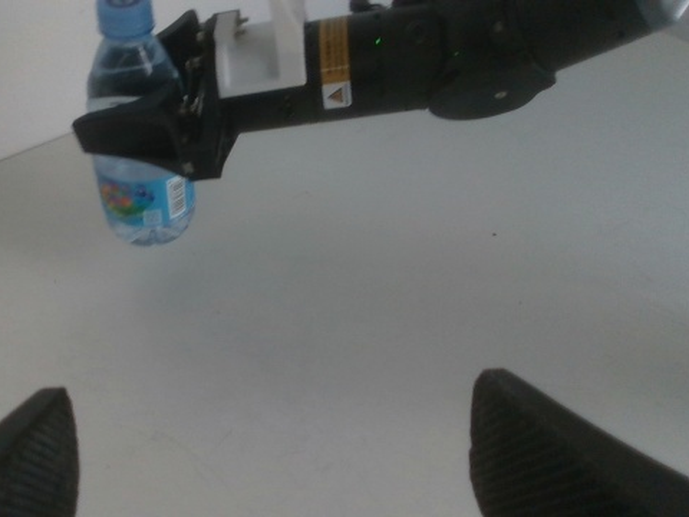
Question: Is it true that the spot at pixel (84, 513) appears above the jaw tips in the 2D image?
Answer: No.

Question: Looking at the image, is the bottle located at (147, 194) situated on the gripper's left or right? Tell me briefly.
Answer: Looks like left.

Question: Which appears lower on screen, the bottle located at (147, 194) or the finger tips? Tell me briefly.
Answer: In the frame, the finger tips appear lower than the bottle located at (147, 194).

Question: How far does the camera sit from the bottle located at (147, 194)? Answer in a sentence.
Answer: The bottle located at (147, 194) sits about 0.394m away.

